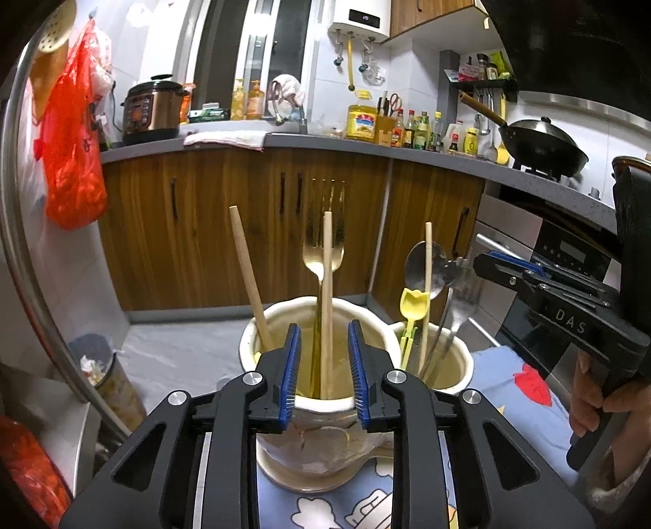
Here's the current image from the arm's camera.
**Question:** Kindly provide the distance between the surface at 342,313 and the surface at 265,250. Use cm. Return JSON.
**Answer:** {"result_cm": 85.9}

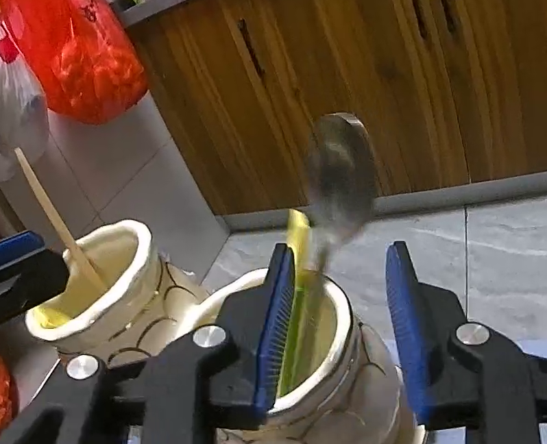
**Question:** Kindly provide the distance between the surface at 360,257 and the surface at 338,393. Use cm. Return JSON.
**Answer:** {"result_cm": 98.9}

